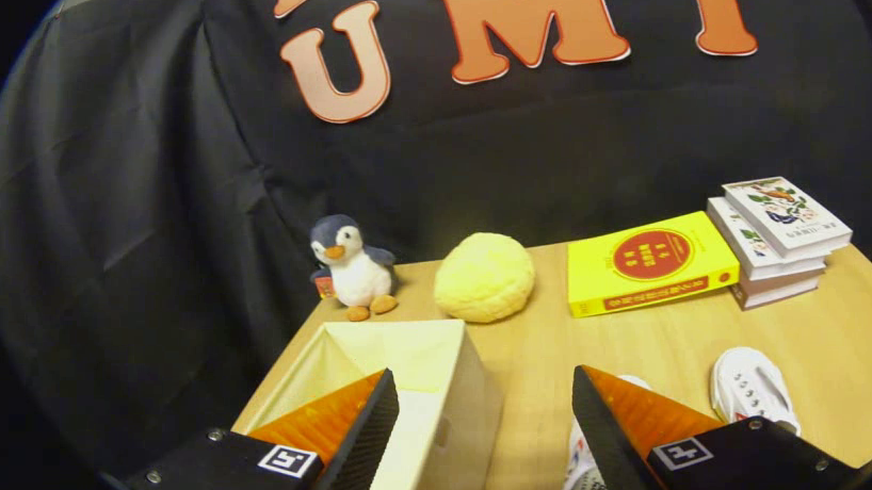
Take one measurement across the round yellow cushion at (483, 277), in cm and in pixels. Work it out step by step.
Physical span ~ 15.0 cm
Edges: (440, 264), (532, 293)
Span in the image = sqrt((532 - 440)**2 + (293 - 264)**2) = 96 px
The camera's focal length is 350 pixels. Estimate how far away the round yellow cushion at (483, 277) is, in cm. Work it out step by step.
Distance from the camera = focal length * physical span / span in the image = 350 * 15.0 / 96 = 54.7 cm
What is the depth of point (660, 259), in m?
0.481
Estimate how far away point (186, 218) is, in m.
0.735
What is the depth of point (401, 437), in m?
0.348
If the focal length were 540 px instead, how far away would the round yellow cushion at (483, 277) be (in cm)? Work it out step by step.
Distance from the camera = focal length * physical span / span in the image = 540 * 15.0 / 96 = 84.4 cm
